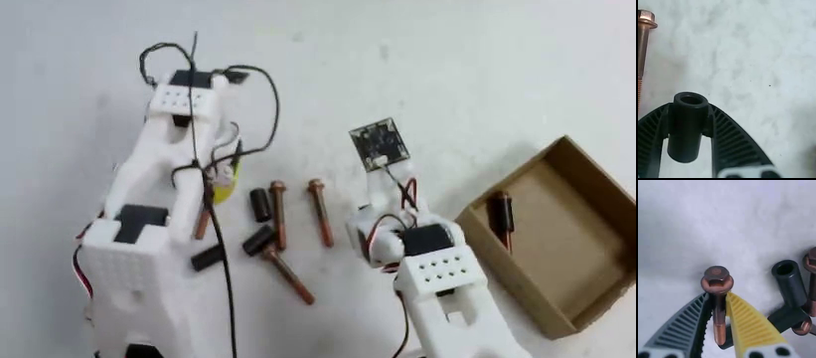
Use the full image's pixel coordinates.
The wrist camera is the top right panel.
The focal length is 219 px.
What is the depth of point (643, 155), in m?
0.087
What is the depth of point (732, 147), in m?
0.091
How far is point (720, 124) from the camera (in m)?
0.109
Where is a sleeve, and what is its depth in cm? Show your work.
Pixel: (687, 132)
Endpoints: (674, 159), (695, 93)
Apparent size = √((695 - 674)² + (159 - 93)²) = 69 px
Actual size ≈ 4.0 cm
Distance from the camera = focal length × actual size / apparent size = 219 × 4.0 / 69 = 12.7 cm
